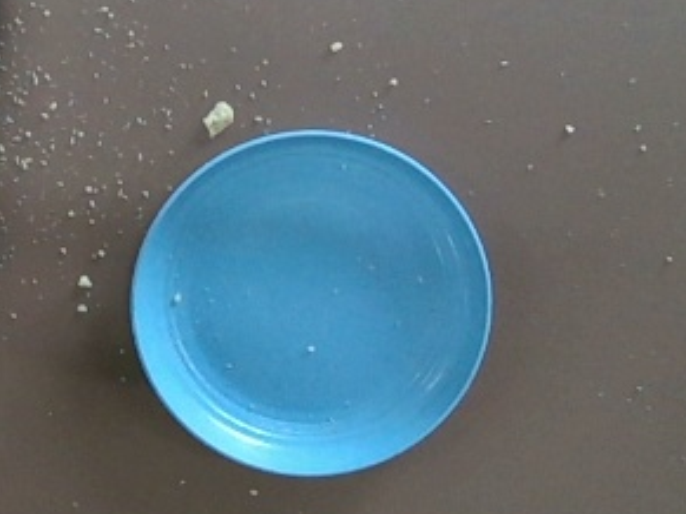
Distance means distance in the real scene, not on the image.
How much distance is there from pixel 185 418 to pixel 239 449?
3.7 cm

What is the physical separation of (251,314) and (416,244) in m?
0.101

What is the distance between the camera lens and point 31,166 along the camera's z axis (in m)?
0.496

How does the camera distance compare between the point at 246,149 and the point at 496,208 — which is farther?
the point at 496,208

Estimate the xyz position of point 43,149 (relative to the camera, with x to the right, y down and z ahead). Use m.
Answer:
(-0.168, -0.060, 0.494)

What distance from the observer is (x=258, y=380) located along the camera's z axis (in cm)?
53.4

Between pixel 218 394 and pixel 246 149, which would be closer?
pixel 246 149

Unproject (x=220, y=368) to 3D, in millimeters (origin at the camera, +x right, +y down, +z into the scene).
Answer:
(-72, 65, 530)

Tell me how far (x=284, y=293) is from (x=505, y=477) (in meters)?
0.176

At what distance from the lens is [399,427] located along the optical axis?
0.535 m

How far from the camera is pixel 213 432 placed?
0.522 m

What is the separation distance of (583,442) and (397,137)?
21.4cm

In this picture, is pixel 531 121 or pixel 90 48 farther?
pixel 531 121

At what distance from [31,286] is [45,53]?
0.134m

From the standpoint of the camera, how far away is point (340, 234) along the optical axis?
1.701ft

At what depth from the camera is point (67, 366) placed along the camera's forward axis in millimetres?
525

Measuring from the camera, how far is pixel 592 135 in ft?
1.733

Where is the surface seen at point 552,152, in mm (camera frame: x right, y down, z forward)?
(114, -59, 528)

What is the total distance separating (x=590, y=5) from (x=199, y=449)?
333mm

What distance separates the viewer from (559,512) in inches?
22.84

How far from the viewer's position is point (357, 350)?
0.536m
